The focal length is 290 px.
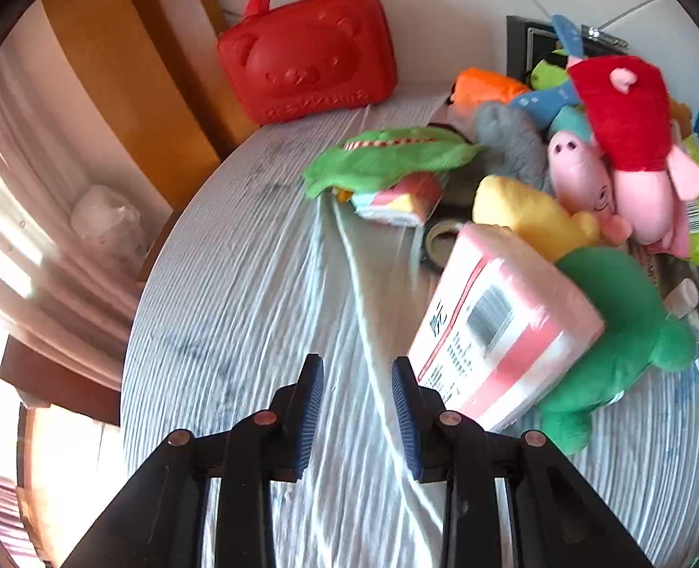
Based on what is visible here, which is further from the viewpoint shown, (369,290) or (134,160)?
(134,160)

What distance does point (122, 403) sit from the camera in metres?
0.263

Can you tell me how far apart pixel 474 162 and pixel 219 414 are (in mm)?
360

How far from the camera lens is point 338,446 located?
0.663 ft

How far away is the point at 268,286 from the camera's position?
29.8 centimetres

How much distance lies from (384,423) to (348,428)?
0.095 feet

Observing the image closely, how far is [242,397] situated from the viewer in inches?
9.45

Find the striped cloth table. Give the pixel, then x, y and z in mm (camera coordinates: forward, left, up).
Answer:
[271,302], at (286, 79, -18)

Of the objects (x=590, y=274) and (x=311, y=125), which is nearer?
(x=590, y=274)

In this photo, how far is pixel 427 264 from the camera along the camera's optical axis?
26.4 cm

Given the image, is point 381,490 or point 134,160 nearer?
point 381,490

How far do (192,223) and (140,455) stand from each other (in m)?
0.338

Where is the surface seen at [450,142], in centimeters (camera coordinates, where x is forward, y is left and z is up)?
(24.6, -9.8, 13.9)

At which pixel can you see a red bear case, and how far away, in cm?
(308, 62), 36.1 cm

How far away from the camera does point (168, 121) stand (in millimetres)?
476

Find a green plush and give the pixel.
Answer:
(622, 329)

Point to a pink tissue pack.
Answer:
(500, 329)

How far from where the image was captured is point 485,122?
0.850ft

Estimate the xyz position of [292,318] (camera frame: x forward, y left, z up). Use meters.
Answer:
(0.270, 0.055, -0.033)

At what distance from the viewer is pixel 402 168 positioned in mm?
223

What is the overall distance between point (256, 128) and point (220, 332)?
0.486 meters
